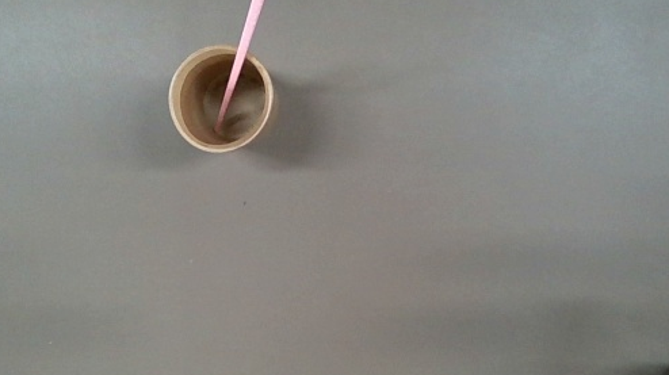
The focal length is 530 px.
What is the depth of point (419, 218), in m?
0.55
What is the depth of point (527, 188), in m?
0.54
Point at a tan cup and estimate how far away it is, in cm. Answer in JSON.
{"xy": [198, 87], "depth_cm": 46.2}
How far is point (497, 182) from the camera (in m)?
0.54
